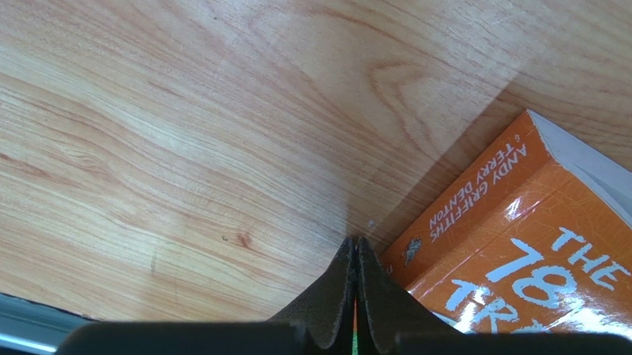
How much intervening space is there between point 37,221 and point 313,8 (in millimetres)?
127

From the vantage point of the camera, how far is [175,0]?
0.101m

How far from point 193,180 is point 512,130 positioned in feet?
0.319

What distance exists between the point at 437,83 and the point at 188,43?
0.209 ft

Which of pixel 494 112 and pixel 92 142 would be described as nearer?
pixel 494 112

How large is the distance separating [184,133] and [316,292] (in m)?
0.063

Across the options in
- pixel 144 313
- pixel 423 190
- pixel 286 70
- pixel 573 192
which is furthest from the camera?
pixel 144 313

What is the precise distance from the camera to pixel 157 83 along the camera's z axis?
116mm

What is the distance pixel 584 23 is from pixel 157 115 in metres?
0.113

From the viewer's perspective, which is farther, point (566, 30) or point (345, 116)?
point (345, 116)

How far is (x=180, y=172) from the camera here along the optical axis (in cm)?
13.6

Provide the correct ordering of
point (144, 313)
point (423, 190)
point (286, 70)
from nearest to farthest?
point (286, 70)
point (423, 190)
point (144, 313)

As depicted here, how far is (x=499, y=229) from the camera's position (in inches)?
3.89

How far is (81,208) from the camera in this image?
5.93 inches

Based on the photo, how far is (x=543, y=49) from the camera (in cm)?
9.8

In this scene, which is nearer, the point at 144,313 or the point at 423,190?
the point at 423,190

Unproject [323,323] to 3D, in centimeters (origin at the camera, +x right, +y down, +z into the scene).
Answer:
(0.1, 2.6, 7.4)

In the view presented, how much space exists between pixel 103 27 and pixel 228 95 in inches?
1.28

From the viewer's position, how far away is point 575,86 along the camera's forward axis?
10.3 centimetres

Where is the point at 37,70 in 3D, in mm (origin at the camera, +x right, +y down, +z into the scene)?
(-72, -28, 117)

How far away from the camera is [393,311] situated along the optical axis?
0.263 feet

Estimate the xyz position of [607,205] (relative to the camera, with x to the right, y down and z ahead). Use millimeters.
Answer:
(68, 6, 90)

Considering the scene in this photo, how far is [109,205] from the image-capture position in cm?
14.8
